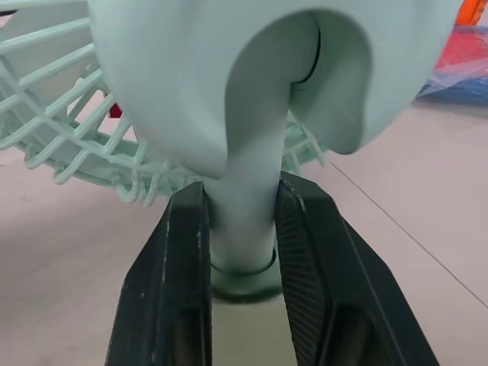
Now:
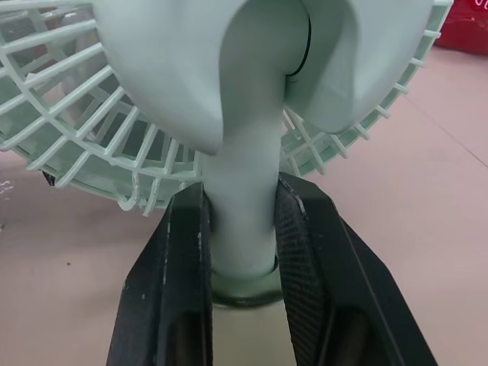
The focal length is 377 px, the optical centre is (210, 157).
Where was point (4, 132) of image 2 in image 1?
moved
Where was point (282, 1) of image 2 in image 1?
moved
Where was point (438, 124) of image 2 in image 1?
hidden
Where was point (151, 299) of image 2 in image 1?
on the gripper
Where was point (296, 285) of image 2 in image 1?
on the gripper
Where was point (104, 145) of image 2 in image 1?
moved
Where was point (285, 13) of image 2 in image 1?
moved
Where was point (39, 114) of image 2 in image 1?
moved
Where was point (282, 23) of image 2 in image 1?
moved
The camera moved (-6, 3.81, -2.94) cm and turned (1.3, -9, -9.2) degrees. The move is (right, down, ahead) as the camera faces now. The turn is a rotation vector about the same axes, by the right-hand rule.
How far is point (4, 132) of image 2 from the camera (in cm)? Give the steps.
Same point in image 1: it moved, so can't triangulate
Estimated depth ≈ 8.4 cm
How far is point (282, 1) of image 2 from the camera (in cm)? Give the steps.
Same point in image 1: it moved, so can't triangulate
Estimated depth ≈ 6.2 cm
